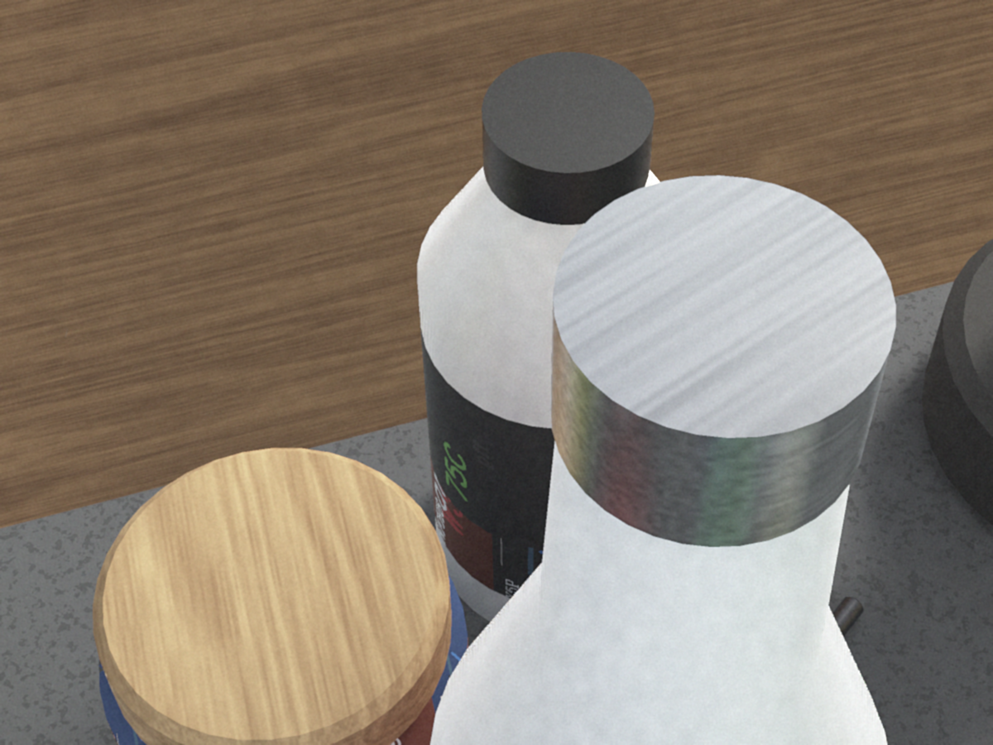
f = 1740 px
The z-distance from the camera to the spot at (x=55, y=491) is ninety-four centimetres.
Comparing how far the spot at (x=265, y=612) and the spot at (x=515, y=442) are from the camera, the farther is the spot at (x=515, y=442).
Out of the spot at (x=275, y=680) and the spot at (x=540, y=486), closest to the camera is the spot at (x=275, y=680).
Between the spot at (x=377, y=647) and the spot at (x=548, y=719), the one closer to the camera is the spot at (x=548, y=719).
